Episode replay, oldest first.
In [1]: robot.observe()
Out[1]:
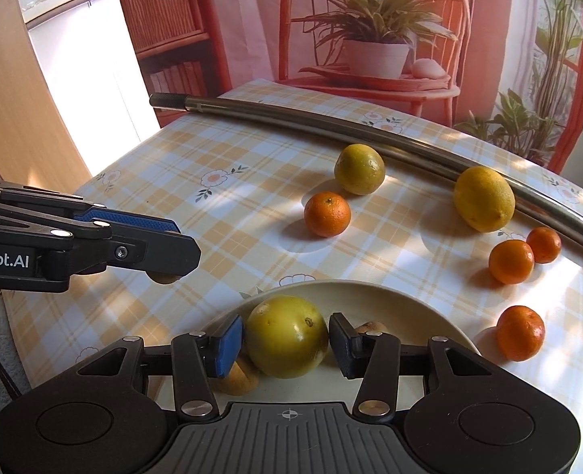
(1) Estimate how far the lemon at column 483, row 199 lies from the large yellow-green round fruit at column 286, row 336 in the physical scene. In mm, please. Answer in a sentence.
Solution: It's about 194mm.
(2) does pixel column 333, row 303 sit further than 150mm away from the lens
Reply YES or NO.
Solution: YES
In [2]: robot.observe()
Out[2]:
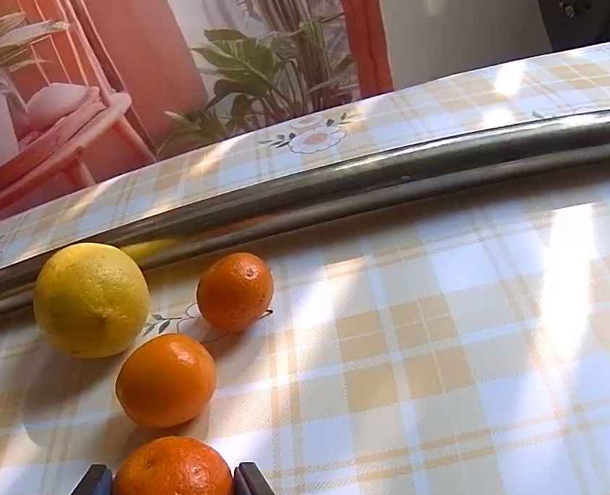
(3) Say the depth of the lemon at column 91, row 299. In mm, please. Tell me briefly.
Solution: Maybe 218mm.
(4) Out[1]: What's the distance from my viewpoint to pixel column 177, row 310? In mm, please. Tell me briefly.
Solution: Maybe 214mm.
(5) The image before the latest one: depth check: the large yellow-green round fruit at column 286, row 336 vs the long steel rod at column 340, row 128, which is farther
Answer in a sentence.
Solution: My answer is the long steel rod.
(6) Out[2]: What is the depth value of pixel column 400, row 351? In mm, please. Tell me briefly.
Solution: Somewhere near 210mm.
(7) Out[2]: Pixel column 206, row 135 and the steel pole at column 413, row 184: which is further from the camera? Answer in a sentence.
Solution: That's pixel column 206, row 135.
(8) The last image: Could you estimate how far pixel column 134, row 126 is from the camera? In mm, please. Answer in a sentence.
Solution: Pixel column 134, row 126 sits about 715mm away.
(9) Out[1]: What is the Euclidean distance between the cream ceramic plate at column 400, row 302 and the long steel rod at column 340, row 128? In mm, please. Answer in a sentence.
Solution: That's roughly 226mm.
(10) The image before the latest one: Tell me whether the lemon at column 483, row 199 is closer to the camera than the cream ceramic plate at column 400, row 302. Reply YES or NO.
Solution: NO
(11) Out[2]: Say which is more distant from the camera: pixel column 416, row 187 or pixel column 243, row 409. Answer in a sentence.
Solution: Pixel column 416, row 187 sits farther back.
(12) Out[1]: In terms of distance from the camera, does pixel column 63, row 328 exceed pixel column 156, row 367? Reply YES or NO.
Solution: YES
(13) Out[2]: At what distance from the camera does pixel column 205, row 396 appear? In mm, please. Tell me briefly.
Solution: Looks like 197mm.
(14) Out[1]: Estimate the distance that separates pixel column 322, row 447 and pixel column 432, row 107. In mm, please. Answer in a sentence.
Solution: That's roughly 741mm.
